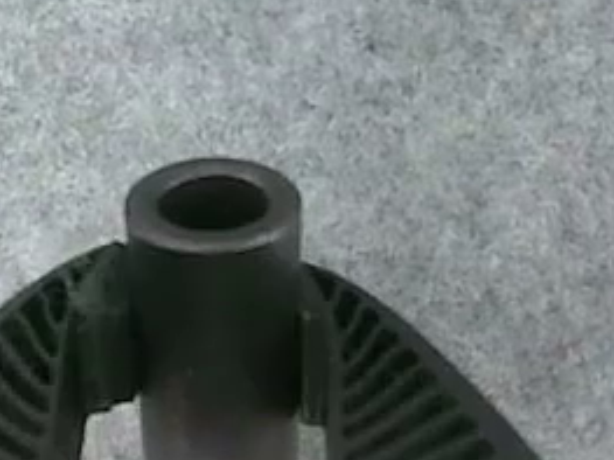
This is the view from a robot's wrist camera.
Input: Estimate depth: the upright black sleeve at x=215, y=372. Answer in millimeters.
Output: 121
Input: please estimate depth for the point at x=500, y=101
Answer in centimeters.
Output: 24.5
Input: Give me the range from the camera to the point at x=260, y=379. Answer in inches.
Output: 4.9
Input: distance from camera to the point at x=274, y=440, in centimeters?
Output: 13.1
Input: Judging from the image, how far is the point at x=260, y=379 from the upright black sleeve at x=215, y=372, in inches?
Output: 0.2
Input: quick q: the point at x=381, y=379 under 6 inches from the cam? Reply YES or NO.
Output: YES.
